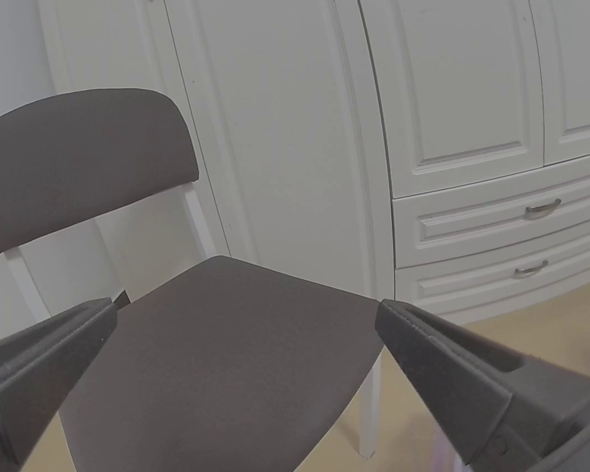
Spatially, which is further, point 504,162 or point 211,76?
point 504,162

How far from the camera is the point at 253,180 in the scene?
0.633 meters

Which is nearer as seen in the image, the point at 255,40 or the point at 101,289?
the point at 255,40

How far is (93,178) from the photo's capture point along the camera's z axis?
370 millimetres

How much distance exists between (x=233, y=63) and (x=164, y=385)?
0.568 meters

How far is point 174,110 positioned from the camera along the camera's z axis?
0.471 metres

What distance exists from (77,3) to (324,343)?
88.9 cm

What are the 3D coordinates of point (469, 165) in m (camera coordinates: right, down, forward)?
(0.392, -0.136, 0.590)

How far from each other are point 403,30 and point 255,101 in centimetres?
33.8

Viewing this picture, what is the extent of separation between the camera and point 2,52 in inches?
17.40

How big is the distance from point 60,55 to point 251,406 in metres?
0.869

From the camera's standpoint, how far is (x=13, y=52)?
18.70 inches

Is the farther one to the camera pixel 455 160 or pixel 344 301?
pixel 455 160

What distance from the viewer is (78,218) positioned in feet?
1.186

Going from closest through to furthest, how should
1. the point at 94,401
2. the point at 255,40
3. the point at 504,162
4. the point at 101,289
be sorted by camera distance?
the point at 94,401, the point at 255,40, the point at 504,162, the point at 101,289

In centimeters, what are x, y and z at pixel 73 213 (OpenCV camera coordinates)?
(-32.7, -1.8, 35.3)

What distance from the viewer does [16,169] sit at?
280 millimetres

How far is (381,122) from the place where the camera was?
55.6 cm

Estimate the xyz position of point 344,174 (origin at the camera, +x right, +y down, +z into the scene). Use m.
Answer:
(0.108, -0.129, 0.615)

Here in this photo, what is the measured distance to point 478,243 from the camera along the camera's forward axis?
2.226ft

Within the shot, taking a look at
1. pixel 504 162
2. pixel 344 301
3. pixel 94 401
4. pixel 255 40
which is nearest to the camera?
pixel 94 401

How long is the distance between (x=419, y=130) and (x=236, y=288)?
1.555ft

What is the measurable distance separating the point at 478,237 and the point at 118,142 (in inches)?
31.63
